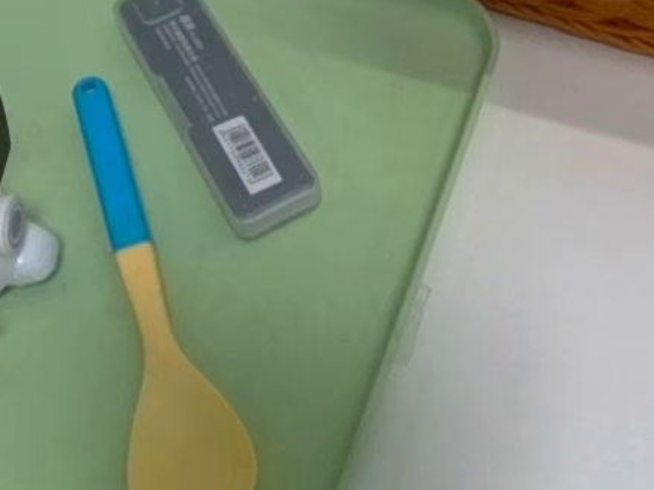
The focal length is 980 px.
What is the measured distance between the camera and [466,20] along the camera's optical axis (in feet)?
1.309

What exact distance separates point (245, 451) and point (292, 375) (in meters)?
0.032

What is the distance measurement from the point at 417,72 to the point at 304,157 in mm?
67

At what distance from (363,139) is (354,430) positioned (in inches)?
4.53

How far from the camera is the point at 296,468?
320 mm

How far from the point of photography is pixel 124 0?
40.1cm

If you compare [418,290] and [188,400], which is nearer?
[188,400]

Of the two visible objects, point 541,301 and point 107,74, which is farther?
point 107,74

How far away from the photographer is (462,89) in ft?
1.272

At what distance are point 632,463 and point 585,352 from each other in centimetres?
3.9

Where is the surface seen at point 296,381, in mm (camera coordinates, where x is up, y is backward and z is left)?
(-45, -334, 11)

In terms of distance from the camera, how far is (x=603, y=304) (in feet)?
1.128

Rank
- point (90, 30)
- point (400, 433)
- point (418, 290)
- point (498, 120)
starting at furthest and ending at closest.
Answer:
point (90, 30)
point (498, 120)
point (418, 290)
point (400, 433)

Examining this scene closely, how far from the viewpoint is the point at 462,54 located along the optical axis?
0.395 m

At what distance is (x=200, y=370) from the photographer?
33.7 cm

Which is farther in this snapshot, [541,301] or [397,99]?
[397,99]

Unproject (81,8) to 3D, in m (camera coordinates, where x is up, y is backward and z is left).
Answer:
(0.104, -0.419, 0.108)

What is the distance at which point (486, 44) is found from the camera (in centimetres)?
38.9

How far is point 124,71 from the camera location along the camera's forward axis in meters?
0.402

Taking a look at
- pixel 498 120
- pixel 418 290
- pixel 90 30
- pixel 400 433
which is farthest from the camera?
pixel 90 30

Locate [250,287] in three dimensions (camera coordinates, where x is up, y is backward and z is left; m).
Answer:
(-0.015, -0.351, 0.028)

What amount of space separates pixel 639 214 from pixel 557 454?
0.096 metres

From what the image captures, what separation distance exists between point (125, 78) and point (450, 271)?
157 mm
